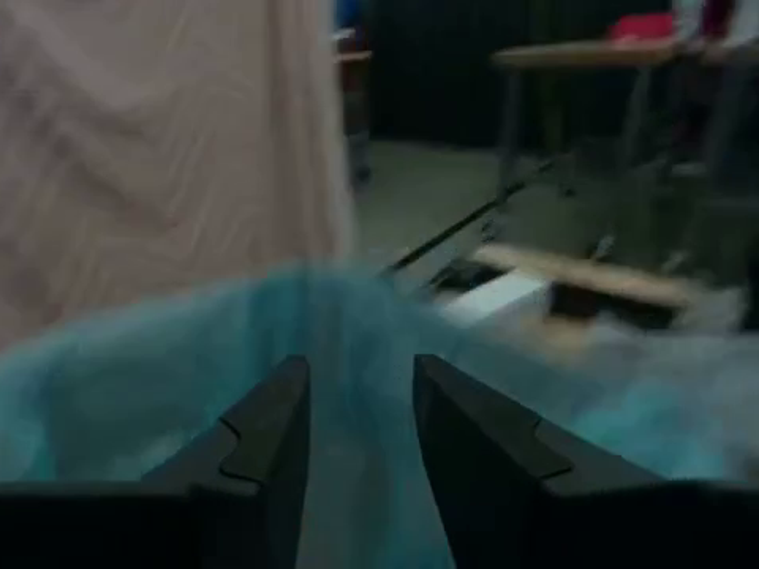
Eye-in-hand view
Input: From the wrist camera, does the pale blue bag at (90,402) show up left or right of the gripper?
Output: Left!
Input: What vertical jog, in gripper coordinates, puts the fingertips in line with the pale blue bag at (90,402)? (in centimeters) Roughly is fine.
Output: Shift 6 cm down.
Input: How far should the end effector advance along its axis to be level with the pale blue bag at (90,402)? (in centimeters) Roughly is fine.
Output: Looks like 8 cm.
